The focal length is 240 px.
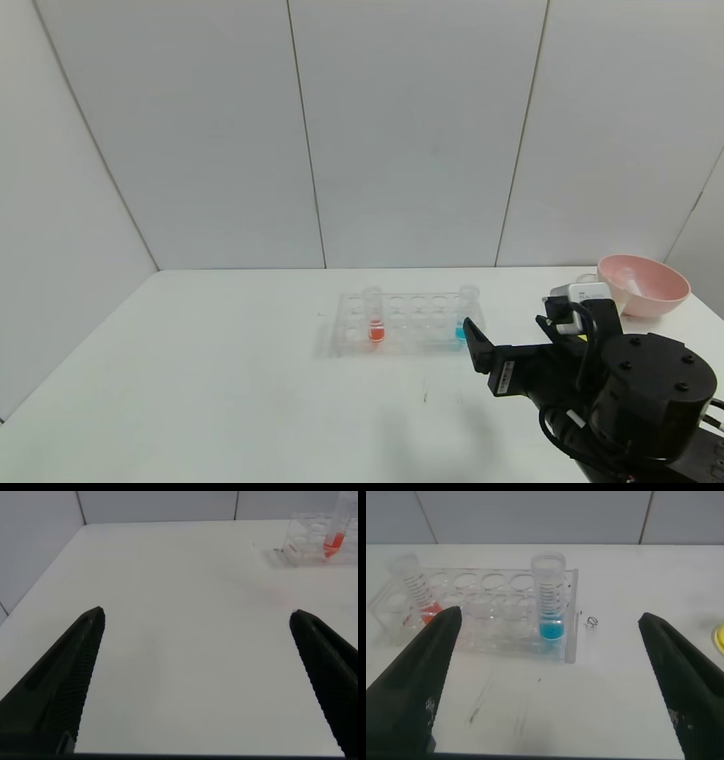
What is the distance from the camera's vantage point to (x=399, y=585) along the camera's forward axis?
241mm

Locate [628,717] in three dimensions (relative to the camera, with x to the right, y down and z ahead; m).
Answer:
(0.081, 0.090, 0.241)

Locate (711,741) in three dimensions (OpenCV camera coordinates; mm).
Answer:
(49, 34, 74)

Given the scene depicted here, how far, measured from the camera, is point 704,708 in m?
0.08

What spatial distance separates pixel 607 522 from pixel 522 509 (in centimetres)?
14.8

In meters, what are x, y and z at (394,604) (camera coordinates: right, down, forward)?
(-0.254, -0.036, 0.393)

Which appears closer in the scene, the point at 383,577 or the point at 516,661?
the point at 516,661

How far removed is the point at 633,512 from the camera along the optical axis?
0.40m

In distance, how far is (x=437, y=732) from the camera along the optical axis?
0.24m

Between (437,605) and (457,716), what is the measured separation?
4.94 inches

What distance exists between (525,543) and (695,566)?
0.29 m

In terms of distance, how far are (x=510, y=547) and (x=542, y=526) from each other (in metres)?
0.07

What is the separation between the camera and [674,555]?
414 mm

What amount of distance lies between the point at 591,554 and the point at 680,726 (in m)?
0.38

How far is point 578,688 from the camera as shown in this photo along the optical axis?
0.867 feet

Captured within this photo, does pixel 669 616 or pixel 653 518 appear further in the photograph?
pixel 653 518

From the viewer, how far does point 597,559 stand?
1.382 feet

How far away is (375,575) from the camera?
45.1cm

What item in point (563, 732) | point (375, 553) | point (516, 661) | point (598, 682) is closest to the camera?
point (563, 732)

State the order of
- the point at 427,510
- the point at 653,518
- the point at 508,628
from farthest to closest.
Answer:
the point at 427,510, the point at 653,518, the point at 508,628

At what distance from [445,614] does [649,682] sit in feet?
0.76

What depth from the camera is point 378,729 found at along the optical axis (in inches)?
2.34

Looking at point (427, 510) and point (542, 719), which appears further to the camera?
point (427, 510)
